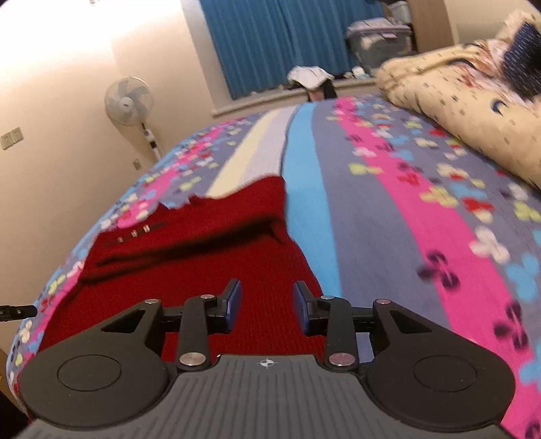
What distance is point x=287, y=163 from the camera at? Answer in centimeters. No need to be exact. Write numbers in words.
Sixty-seven centimetres
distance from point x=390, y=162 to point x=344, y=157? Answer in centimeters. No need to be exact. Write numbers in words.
Twelve centimetres
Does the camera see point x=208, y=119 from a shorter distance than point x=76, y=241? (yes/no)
No
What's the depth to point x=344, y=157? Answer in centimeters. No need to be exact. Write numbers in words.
Sixty-two centimetres
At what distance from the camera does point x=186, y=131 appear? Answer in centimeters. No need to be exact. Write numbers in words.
Two hundred six centimetres
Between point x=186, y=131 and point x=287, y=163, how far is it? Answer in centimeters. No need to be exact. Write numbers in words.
One hundred seventy-three centimetres
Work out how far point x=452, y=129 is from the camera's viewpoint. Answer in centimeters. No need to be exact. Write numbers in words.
Fifty-seven centimetres
